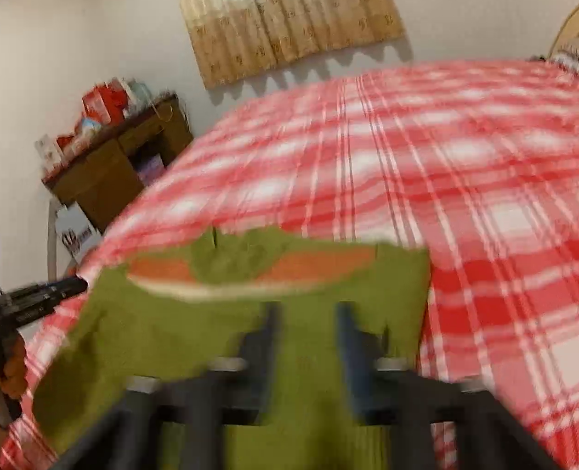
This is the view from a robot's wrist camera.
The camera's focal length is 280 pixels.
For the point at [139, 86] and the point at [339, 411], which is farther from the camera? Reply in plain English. Depth comparison of the point at [139, 86] and the point at [339, 411]: the farther is the point at [139, 86].
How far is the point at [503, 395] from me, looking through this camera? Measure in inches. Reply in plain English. The distance from the camera to the point at [503, 395] is 4.6 in.
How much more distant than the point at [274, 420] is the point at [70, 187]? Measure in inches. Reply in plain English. The point at [70, 187] sits deeper in the scene than the point at [274, 420], by 46.6 in.
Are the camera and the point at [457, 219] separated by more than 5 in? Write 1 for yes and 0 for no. 1
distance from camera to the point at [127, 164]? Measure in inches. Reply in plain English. In camera coordinates, the point at [127, 164] has a depth of 59.9 in.
